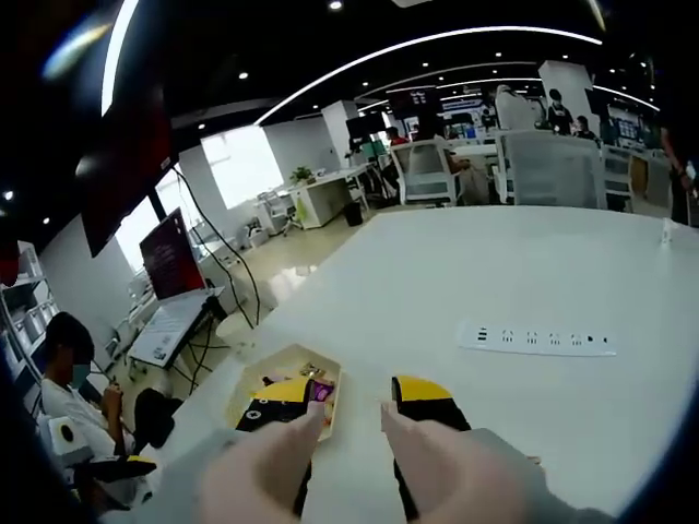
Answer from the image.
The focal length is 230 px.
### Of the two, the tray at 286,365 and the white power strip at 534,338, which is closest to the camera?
The white power strip

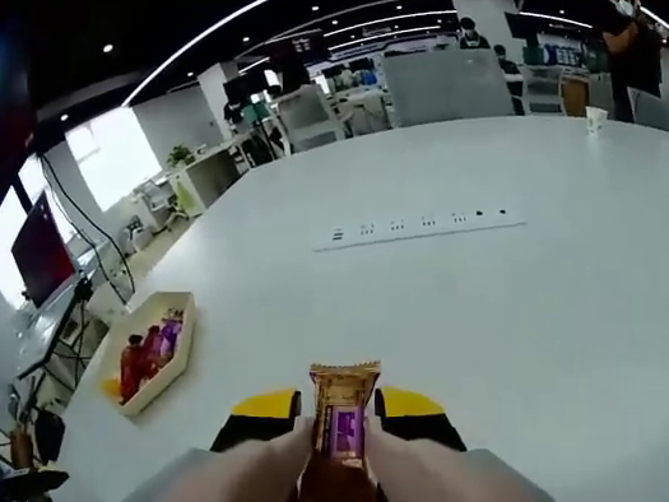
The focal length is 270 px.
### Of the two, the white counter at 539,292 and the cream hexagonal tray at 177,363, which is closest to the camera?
The white counter

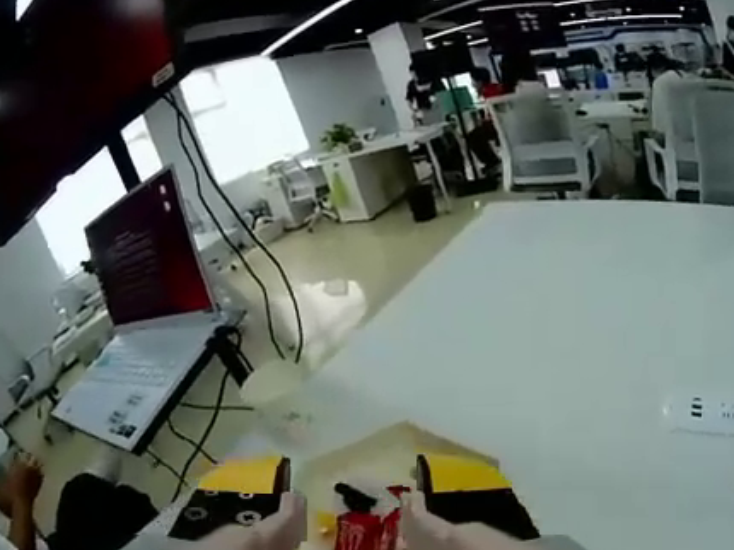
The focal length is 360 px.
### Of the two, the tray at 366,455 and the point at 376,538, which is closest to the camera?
The point at 376,538

